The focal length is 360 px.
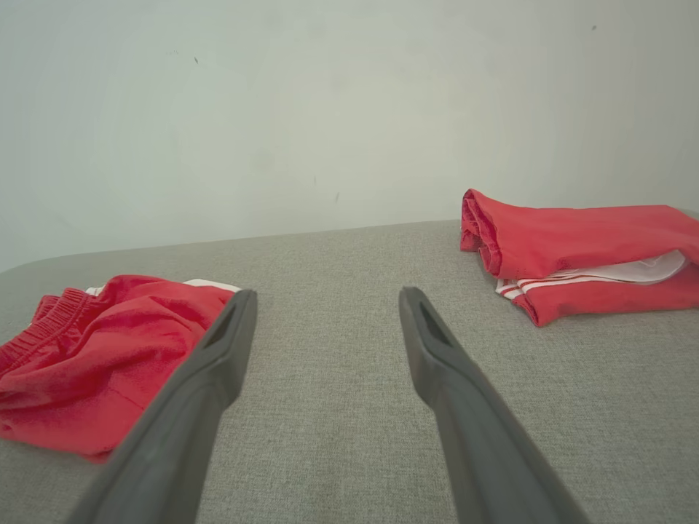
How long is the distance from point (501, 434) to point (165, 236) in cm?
76.7

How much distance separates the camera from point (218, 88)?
58.9 cm

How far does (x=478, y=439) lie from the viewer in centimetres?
6.3

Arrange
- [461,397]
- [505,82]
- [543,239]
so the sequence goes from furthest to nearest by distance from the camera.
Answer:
[505,82] > [543,239] > [461,397]

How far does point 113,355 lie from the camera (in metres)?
0.207

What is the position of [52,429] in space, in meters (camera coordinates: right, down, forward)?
(-0.172, 0.097, 0.190)

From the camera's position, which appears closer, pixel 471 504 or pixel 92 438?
pixel 471 504

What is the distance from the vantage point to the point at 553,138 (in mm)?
562

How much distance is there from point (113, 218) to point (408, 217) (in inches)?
22.99

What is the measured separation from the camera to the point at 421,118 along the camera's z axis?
573mm

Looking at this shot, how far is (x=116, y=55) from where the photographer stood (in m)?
0.585

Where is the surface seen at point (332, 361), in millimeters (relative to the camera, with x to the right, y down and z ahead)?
(-12, 71, 248)

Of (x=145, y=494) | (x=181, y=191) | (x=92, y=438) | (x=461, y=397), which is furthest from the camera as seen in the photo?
(x=181, y=191)

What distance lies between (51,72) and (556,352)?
0.845 m

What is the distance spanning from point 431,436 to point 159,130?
66.2cm

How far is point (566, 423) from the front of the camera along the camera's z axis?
0.189 meters

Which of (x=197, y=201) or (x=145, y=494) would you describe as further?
(x=197, y=201)

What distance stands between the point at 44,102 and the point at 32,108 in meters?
0.031

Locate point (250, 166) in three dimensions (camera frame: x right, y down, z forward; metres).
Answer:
(-0.172, -0.168, 0.636)

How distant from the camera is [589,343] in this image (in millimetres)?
234

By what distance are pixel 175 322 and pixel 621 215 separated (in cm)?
41.8

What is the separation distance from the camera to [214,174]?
650 millimetres

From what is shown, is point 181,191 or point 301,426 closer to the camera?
point 301,426
